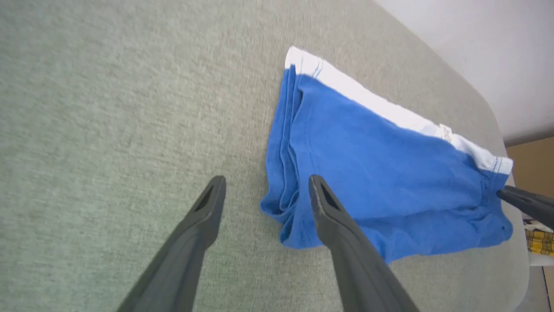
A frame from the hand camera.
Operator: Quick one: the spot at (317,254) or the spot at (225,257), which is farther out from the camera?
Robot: spot at (317,254)
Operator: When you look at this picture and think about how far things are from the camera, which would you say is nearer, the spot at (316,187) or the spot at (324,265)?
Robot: spot at (316,187)
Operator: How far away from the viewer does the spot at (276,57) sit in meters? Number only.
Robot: 0.190
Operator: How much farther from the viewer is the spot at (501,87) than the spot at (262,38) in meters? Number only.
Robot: 0.428
